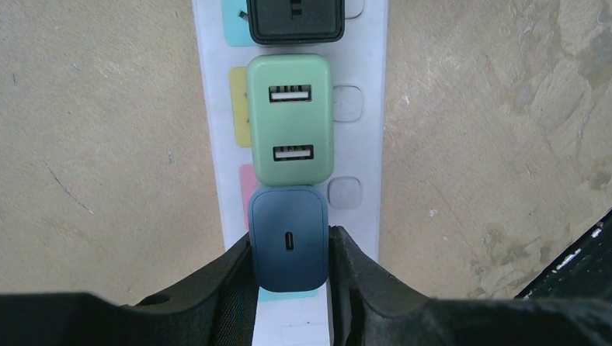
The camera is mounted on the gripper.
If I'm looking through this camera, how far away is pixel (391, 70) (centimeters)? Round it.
It's 17cm away.
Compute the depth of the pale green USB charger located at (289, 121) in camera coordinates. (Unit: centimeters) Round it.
I'd estimate 11cm.
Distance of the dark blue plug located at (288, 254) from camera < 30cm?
Yep.
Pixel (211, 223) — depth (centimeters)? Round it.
Approximately 19cm.
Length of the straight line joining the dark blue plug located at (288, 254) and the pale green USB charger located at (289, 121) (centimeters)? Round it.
The distance is about 5cm.
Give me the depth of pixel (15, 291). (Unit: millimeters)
Its depth is about 199mm.
